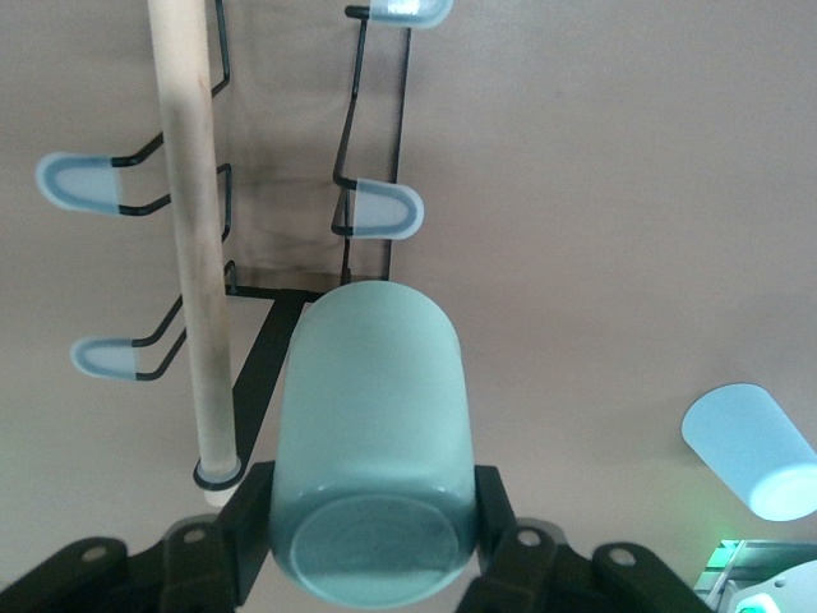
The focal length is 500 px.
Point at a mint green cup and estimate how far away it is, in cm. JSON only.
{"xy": [373, 516], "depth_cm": 12.0}
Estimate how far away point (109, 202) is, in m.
0.165
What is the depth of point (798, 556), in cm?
50.7
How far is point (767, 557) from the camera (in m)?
0.513
